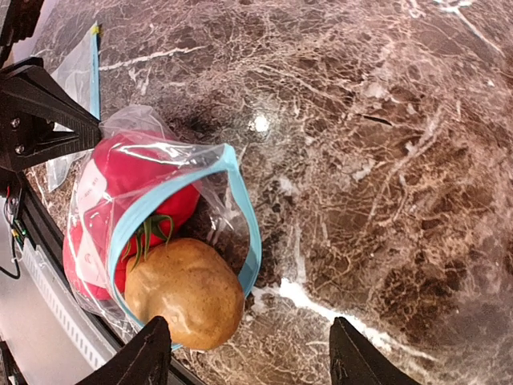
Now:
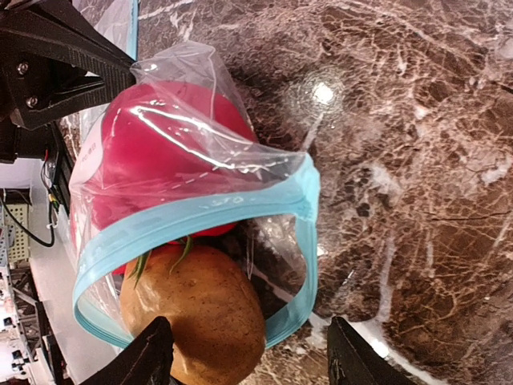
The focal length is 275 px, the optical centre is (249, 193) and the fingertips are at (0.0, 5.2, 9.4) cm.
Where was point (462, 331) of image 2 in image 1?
[360, 281]
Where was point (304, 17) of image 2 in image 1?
[232, 78]
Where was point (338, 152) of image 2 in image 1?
[257, 172]
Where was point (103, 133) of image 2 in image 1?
[100, 169]
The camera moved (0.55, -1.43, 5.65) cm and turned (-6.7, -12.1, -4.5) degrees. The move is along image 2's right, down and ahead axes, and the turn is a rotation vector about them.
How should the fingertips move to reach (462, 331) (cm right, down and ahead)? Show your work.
Match in image 1: (360, 281)
Lens distortion: too large to triangulate
Depth ≈ 7.6 cm
Right of the camera ≈ 8.4 cm
Down from the camera ≈ 5.4 cm
From the fingertips = (right, down, depth) - fingertips = (8.4, 5.4, 7.6) - (0.0, 5.2, 9.4) = (8.4, 0.2, -1.8) cm
Would closing now pinch that exact spot? no
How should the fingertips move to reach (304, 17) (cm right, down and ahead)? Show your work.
Match in image 1: (232, 78)
Lens distortion: too large to triangulate
Depth ≈ 11.7 cm
Right of the camera ≈ 2.8 cm
Down from the camera ≈ -8.8 cm
From the fingertips = (right, down, depth) - fingertips = (2.8, -8.8, 11.7) - (0.0, 5.2, 9.4) = (2.8, -14.0, 2.3) cm
Would closing now pinch that exact spot? no
